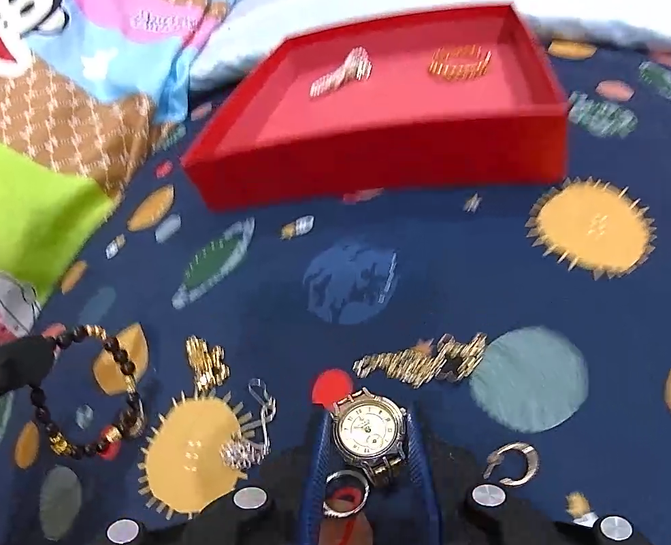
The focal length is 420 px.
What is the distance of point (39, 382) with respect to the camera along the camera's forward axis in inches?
5.51

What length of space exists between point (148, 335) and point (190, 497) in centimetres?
11.2

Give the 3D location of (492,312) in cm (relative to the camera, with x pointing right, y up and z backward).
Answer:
(7.1, -1.7, -18.2)

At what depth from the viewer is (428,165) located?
9.13 inches

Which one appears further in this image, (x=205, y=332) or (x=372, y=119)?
(x=372, y=119)

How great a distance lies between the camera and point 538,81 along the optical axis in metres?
0.25

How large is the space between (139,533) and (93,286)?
0.30 m

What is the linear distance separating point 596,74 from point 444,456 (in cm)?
35.8

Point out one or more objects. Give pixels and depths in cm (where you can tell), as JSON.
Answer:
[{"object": "hoop earring", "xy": [514, 461]}, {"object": "navy planet-print cloth", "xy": [604, 333], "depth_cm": 15.6}, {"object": "gold watch", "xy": [368, 430], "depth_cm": 11.8}, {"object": "silver earring", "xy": [241, 452], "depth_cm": 17.7}, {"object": "gold chain", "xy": [422, 360]}, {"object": "silver ring", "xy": [344, 492]}]

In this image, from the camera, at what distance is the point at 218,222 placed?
0.29 metres

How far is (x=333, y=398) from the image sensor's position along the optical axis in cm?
18.1

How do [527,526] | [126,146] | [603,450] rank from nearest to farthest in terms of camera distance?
[527,526], [603,450], [126,146]

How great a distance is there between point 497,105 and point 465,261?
0.16 meters

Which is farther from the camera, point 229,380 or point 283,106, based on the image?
point 283,106

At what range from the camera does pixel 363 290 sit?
0.21 metres

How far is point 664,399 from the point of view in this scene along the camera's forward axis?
5.03 inches

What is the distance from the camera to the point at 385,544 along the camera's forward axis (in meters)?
0.13

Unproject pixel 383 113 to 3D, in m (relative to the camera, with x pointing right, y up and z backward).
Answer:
(0.036, 0.128, -0.321)
